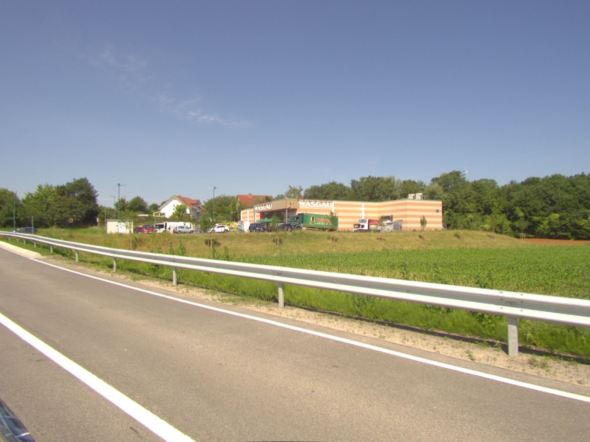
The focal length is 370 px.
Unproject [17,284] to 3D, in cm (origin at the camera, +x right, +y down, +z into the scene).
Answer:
(-695, 154, 903)

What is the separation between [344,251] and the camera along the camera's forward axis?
57094mm

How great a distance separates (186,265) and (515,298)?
53.2ft

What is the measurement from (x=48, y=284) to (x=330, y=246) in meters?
50.6

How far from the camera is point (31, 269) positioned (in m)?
12.2

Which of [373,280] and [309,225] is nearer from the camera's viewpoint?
[373,280]

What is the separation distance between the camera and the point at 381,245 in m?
62.6

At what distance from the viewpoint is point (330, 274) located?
2982cm

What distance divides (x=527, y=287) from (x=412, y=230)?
58.7 metres

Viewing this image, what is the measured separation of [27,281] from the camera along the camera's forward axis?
31.2ft

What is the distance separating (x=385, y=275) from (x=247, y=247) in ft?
91.1

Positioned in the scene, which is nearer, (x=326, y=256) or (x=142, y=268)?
(x=142, y=268)

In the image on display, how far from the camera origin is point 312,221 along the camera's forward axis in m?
67.9

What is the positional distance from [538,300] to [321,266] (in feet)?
66.3

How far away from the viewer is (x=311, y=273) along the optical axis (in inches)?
1214

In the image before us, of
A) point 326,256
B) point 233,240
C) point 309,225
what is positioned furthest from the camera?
point 309,225

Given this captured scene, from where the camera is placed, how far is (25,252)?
1845cm

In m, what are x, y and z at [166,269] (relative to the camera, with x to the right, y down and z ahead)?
(-4.15, 1.53, 11.78)

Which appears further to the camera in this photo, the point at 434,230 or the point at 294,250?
the point at 434,230

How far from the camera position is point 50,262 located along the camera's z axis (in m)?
15.2

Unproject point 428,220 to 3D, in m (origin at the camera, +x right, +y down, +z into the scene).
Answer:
(28.66, -0.06, 79.80)

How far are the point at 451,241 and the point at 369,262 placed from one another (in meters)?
38.1

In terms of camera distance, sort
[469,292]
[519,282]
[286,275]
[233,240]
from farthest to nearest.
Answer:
[233,240] → [286,275] → [519,282] → [469,292]
